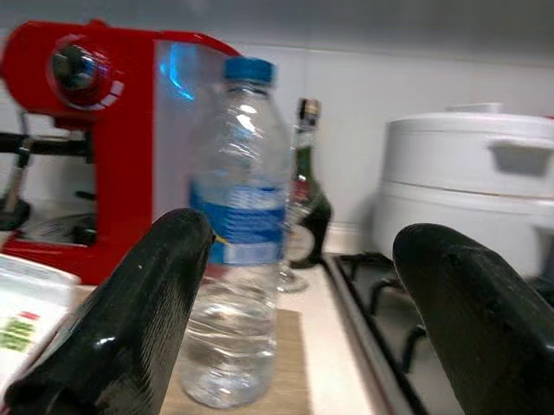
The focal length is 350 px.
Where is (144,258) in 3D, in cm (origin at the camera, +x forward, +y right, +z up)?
(6.7, -2.5, -1.1)

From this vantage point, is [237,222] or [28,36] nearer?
[237,222]

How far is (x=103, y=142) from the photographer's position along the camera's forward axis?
351 mm

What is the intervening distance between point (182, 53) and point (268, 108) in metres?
0.19

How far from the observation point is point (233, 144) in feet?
0.60

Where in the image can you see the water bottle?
(239, 250)

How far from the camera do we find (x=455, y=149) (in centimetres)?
33.4

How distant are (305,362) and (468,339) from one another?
221 mm

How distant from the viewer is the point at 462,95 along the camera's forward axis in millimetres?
555

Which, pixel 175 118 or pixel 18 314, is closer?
pixel 18 314

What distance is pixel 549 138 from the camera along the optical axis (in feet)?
1.03

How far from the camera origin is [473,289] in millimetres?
67

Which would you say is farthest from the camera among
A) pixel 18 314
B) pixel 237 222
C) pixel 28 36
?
pixel 28 36

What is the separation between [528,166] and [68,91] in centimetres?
43.9

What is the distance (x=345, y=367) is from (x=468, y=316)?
224mm

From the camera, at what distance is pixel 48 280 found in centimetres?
13.9

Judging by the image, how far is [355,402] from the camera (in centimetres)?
22.9

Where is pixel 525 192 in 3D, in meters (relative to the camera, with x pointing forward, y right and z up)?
(0.322, 0.233, 0.010)
